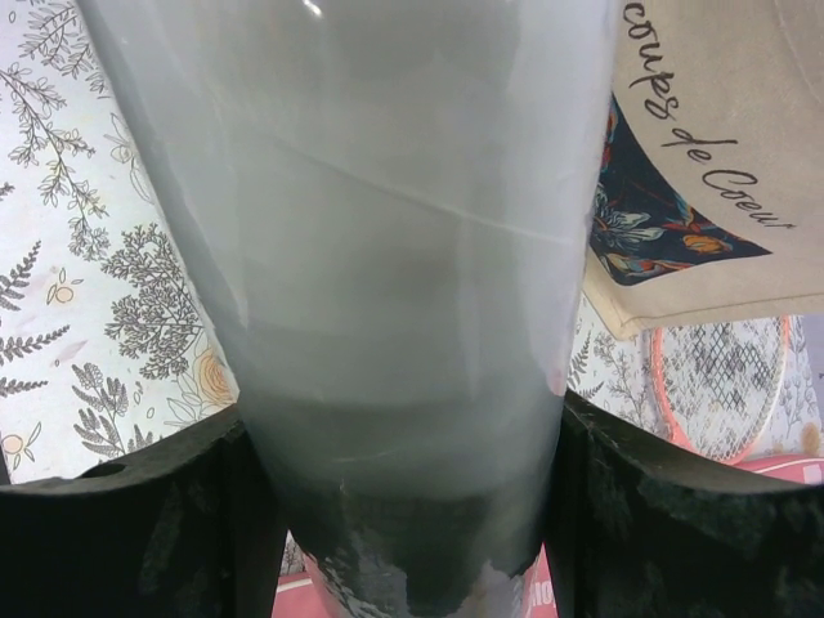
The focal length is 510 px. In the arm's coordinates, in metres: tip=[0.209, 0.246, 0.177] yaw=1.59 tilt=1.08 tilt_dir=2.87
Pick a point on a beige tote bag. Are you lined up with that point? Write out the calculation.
Beige tote bag: pixel (708, 231)
Going straight down, the gripper lands at: (284, 383)
Gap right in the image ≈ 0.193 m
Gap up in the image ≈ 0.078 m
Image right, in the arm's axes = (cos(yaw), sin(yaw)) = (cos(1.59), sin(1.59)) = (-0.019, 1.000)
Image up, in the arm's axes = (-sin(yaw), cos(yaw)) = (-1.000, -0.019)
Move = gap right × image right + gap up × image up = 0.193 × (-0.019, 1.000) + 0.078 × (-1.000, -0.019) = (-0.082, 0.192) m
Goal = tip + move = (0.209, 0.246) + (-0.082, 0.192) = (0.127, 0.438) m
Length of the move = √((-0.082)² + 0.192²) = 0.209 m
Lined up (within 0.02 m)? 0.209 ≥ 0.02, so no
